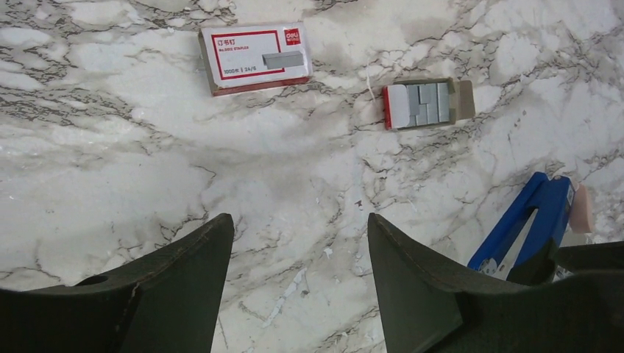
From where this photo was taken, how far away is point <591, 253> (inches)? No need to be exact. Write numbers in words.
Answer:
Ten inches.
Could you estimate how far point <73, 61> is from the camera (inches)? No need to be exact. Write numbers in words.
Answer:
Seven inches.
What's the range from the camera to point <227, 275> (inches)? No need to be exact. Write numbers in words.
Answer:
Nine inches.
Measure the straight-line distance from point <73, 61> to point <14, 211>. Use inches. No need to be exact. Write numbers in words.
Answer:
Four inches.
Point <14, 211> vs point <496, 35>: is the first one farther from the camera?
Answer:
Nope.
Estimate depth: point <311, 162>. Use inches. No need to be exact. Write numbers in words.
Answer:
Ten inches.
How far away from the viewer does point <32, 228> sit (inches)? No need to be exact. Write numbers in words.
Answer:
Seven inches.
